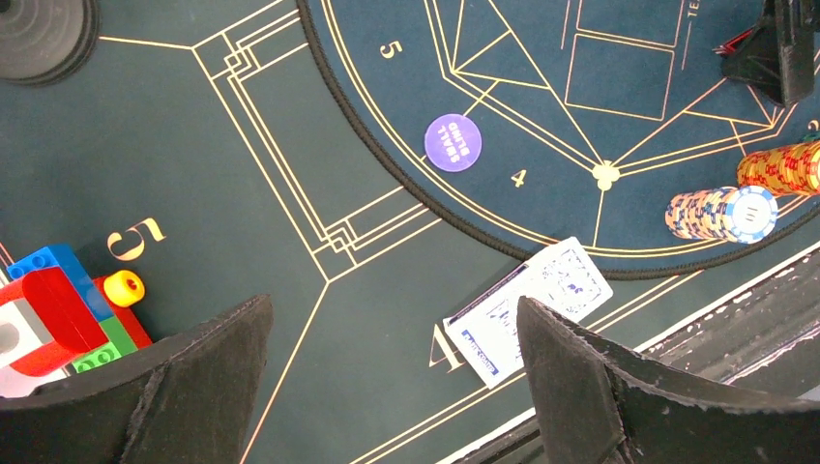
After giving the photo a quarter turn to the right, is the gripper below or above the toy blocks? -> below
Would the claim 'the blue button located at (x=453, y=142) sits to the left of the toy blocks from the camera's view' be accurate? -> no
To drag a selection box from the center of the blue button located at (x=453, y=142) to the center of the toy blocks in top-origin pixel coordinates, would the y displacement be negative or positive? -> positive
